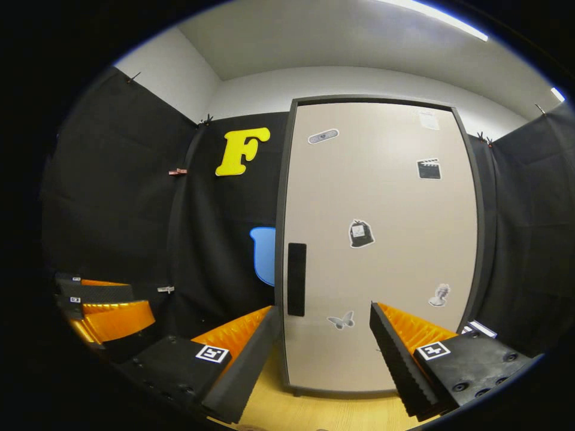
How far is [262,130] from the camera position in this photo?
0.98m

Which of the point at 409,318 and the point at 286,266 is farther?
the point at 286,266

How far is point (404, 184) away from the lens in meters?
0.28

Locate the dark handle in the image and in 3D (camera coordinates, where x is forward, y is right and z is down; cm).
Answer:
(296, 279), at (31.1, 1.2, 12.4)

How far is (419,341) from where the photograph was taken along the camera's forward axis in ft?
0.20

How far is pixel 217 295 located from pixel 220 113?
1320 mm

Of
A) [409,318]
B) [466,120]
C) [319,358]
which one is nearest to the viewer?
[409,318]

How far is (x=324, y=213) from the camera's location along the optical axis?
0.33 m

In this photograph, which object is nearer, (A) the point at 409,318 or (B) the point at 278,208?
(A) the point at 409,318

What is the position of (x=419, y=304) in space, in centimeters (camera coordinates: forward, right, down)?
(24.2, 22.3, 18.1)

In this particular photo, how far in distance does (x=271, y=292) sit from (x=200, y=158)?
0.95 meters

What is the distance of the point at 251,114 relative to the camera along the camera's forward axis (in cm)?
104.4

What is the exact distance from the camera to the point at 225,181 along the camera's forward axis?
979mm

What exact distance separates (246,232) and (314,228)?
2.070 ft

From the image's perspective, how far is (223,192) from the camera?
0.97m

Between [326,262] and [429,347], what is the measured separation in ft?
0.88

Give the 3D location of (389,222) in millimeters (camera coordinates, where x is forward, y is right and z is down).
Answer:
(286, 168, 13)

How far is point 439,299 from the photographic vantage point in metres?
0.23
